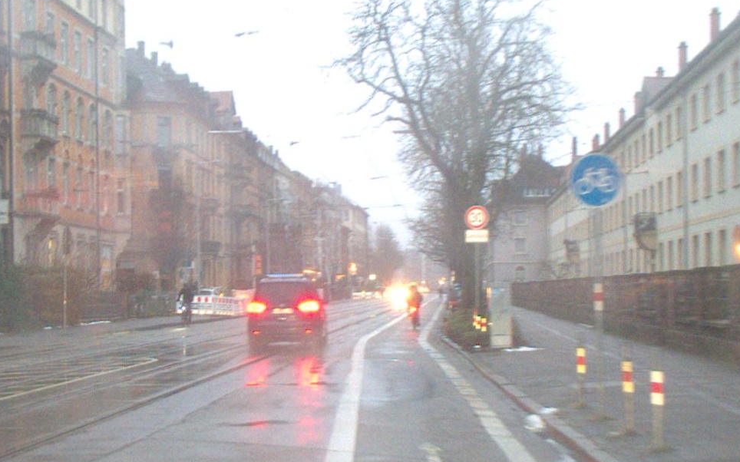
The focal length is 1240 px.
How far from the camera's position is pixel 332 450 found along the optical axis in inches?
468

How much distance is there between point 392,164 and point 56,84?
125 feet

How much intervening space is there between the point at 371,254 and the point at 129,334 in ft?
121

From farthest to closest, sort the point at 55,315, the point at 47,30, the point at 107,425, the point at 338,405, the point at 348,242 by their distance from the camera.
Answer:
the point at 47,30
the point at 55,315
the point at 348,242
the point at 338,405
the point at 107,425

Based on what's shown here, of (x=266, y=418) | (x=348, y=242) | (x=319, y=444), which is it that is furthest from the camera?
(x=348, y=242)

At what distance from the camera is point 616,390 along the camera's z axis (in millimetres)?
14214

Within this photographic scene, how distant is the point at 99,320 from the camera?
52643mm

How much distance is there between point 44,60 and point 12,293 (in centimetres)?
2254

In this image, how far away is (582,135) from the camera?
14413mm

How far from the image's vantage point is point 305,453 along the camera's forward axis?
11588 mm

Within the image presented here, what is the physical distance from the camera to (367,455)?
37.7 feet

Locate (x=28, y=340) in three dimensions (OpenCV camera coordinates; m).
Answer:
(-10.44, 3.18, 37.36)

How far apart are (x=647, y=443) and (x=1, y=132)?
168 ft

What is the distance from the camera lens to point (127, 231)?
78849mm

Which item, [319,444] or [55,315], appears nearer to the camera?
[319,444]

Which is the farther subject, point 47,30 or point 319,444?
point 47,30

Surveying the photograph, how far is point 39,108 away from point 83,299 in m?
15.1

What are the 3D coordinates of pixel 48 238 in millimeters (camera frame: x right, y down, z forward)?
(-16909, 367, 64702)

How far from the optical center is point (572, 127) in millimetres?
14424

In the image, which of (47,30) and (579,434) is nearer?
(579,434)

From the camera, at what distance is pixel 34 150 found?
6351 cm

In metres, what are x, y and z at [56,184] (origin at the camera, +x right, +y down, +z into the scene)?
(-17.05, -2.40, 66.98)

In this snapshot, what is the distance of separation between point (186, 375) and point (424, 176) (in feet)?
122
